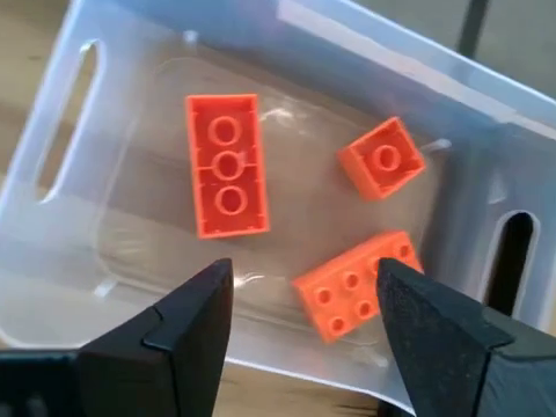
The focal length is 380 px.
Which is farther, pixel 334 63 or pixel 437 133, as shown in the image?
pixel 437 133

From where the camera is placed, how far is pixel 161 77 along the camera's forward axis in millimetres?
191

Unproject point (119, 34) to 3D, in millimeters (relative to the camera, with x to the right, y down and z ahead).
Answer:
(-80, -88, 187)

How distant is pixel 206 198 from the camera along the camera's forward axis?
17.2cm

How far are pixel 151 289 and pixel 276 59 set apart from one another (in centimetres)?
13.5

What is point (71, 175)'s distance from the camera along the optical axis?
183mm

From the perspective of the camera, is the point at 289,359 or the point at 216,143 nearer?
the point at 216,143

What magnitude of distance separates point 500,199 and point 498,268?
0.050 m

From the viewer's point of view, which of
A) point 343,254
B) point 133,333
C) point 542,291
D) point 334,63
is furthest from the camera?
point 343,254

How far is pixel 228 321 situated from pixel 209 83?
139 millimetres

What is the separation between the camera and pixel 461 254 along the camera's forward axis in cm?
21.8

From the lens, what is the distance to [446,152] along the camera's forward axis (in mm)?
222

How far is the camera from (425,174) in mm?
226

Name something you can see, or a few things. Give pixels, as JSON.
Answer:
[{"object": "clear plastic bin", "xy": [70, 138]}]

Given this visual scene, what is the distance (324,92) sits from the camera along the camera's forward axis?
20.8 cm

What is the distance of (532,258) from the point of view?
16.6 centimetres

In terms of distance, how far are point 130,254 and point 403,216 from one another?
6.10 inches

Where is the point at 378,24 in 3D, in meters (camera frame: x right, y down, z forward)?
(0.037, -0.067, 0.138)
